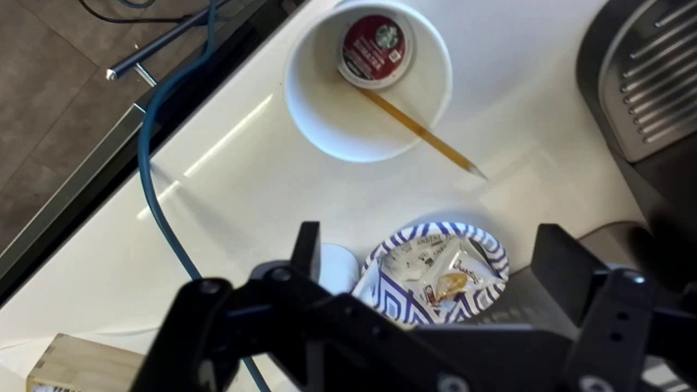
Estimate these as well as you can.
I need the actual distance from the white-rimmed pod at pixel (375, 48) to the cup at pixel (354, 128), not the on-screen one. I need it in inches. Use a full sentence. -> From the white-rimmed pod at pixel (375, 48) to the cup at pixel (354, 128) it is 3 in.
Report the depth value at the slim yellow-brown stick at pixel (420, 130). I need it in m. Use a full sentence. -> The estimated depth of the slim yellow-brown stick at pixel (420, 130) from the camera is 0.23 m.
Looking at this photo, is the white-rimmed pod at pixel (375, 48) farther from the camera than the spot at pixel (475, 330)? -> yes
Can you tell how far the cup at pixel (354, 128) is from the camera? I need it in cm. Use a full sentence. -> The cup at pixel (354, 128) has a depth from the camera of 25 cm.
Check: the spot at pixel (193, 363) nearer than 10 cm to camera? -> yes
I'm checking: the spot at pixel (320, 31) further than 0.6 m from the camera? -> no
